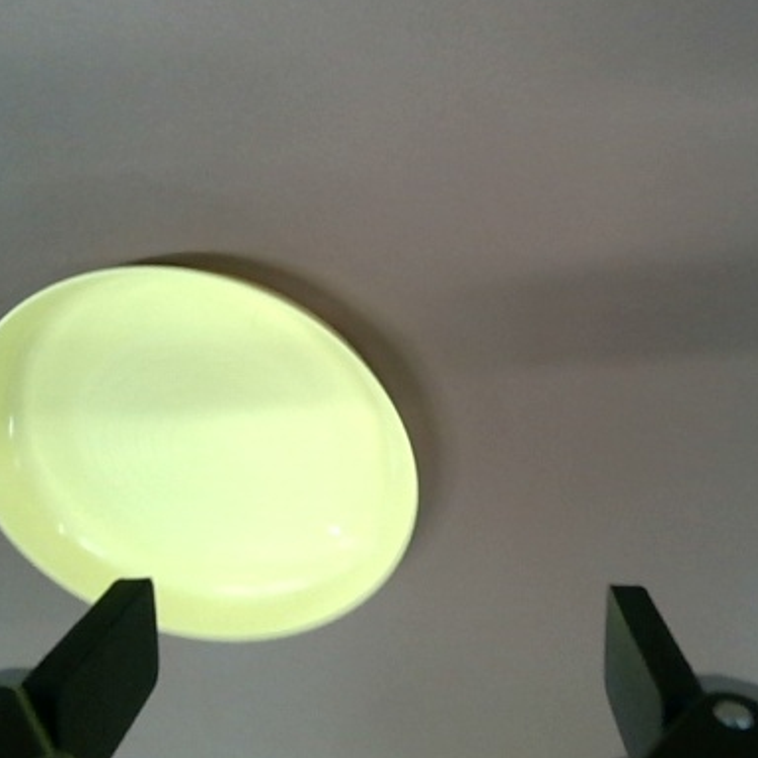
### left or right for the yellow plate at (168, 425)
left

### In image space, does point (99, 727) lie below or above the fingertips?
below

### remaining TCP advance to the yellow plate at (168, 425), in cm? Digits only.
15.2

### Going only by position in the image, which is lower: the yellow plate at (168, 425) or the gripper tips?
the gripper tips

